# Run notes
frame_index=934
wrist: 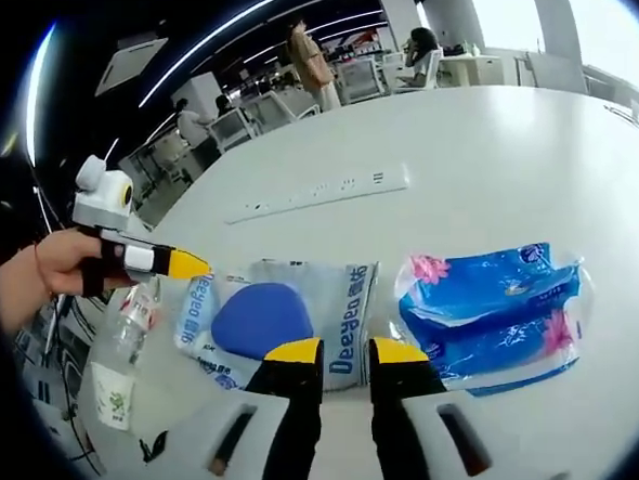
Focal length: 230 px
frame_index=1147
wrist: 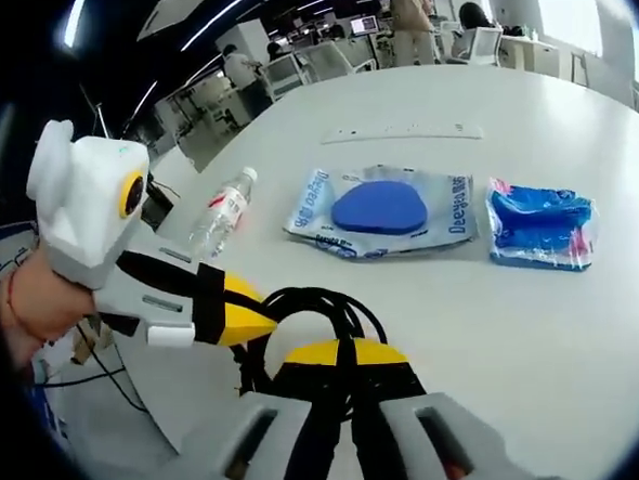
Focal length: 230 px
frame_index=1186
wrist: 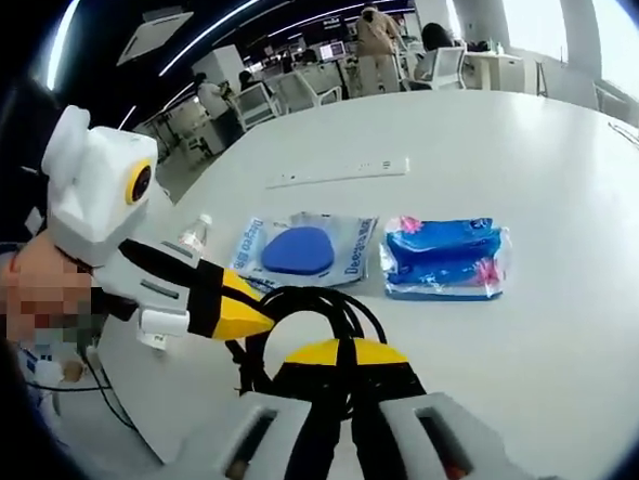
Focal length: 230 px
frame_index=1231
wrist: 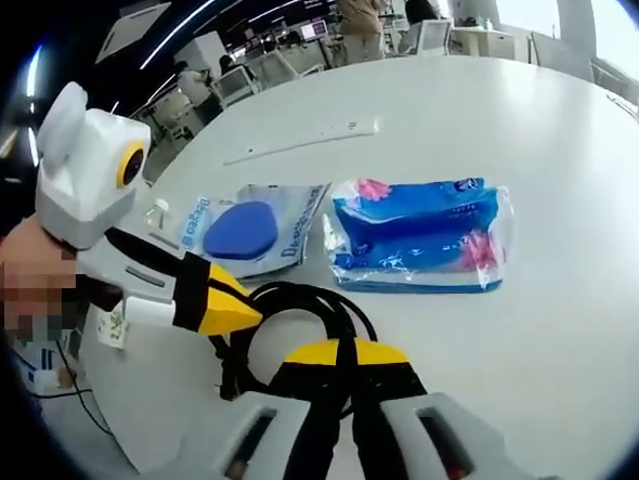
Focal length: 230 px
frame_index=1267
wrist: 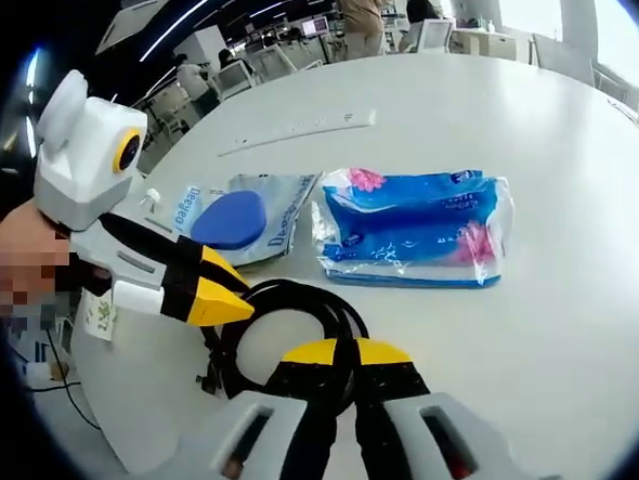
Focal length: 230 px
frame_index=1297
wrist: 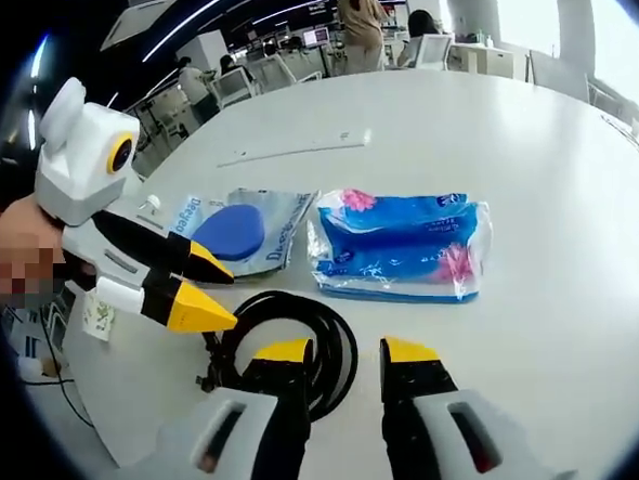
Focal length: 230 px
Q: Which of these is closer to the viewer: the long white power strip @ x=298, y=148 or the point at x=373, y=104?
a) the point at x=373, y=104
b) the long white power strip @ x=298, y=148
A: b
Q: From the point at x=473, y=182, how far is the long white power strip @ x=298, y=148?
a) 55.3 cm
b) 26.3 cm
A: b
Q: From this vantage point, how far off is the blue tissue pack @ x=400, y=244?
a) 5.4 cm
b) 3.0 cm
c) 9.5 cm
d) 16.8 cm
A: d
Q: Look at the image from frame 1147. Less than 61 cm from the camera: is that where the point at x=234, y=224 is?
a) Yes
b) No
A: a
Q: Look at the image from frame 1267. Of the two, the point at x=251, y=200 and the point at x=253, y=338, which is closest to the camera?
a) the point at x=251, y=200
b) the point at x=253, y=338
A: b
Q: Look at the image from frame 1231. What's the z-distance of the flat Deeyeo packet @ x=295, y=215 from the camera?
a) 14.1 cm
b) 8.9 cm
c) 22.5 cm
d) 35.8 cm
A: c
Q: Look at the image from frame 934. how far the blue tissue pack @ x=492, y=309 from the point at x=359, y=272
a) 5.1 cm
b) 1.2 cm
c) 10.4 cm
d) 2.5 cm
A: c
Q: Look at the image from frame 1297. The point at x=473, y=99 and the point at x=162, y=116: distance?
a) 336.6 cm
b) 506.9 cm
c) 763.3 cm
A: b
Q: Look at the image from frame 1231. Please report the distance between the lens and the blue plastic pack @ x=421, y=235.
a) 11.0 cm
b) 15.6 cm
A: b
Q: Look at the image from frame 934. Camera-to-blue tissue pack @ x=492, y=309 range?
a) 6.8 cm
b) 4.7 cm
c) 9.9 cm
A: c
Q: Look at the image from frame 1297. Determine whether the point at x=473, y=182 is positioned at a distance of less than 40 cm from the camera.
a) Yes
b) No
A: a
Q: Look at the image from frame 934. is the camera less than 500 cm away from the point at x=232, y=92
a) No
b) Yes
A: b
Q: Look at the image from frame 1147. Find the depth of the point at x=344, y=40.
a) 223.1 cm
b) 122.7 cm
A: a
